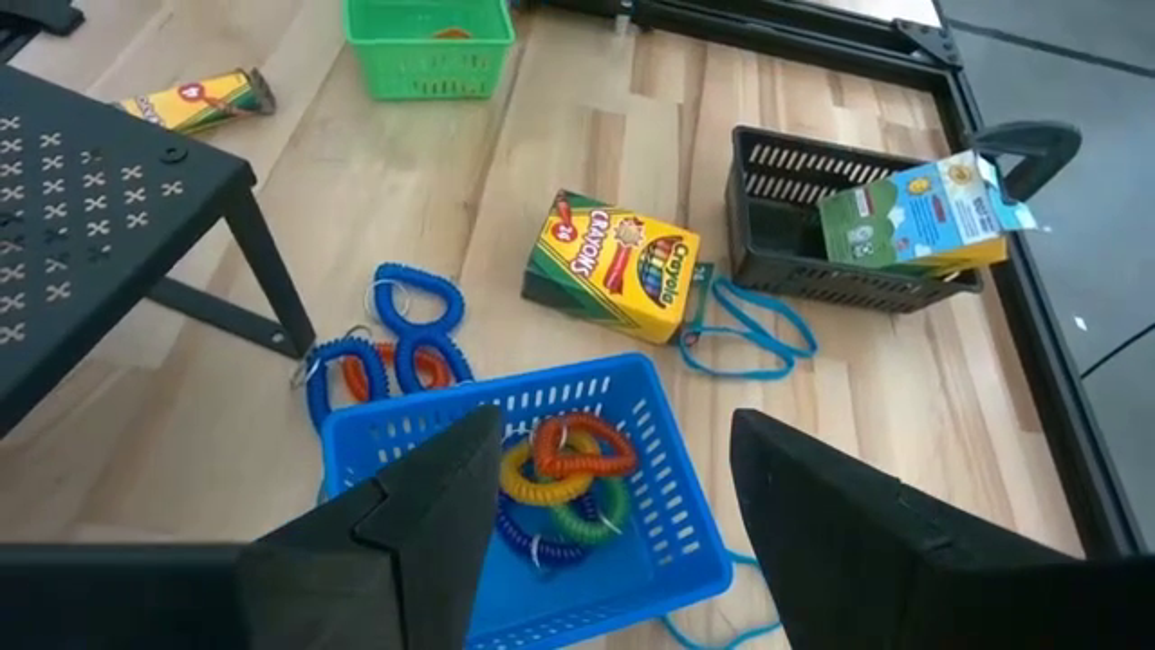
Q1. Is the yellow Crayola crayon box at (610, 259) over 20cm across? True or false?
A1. false

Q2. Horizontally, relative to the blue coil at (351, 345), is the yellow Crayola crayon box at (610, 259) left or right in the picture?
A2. right

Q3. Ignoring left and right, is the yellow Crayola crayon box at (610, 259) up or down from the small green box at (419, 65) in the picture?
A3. down

